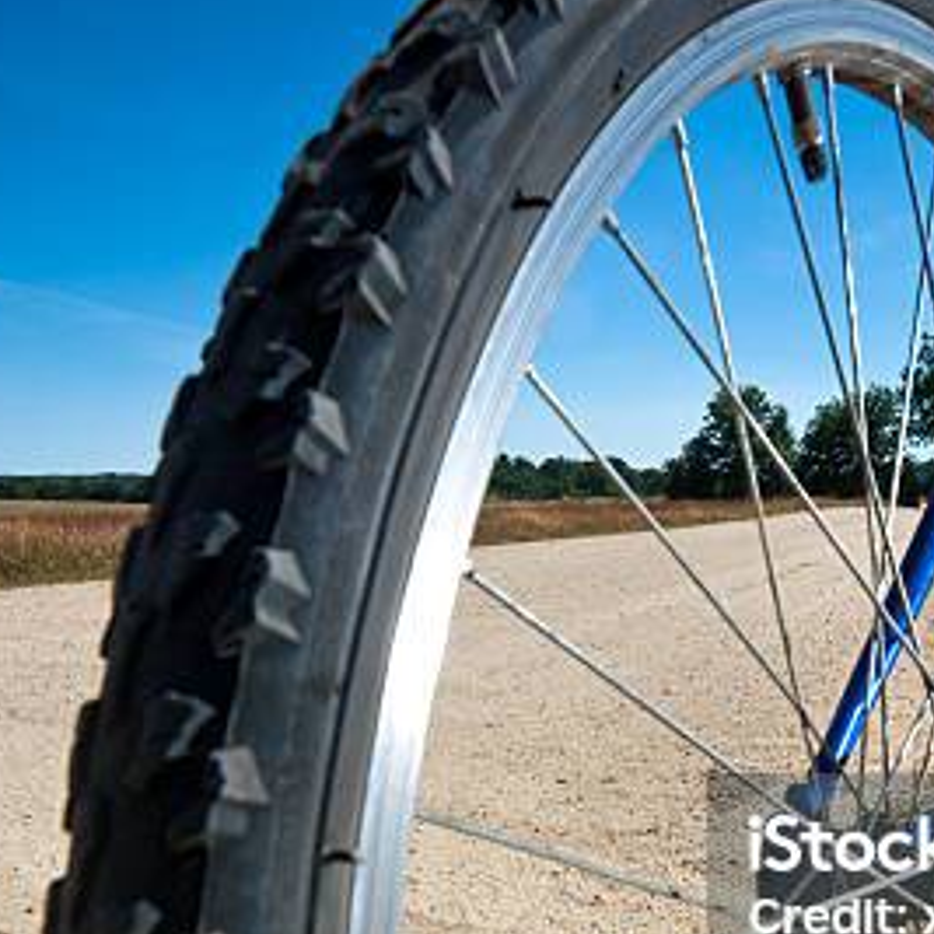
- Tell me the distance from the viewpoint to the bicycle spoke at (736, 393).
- 21.4 inches.
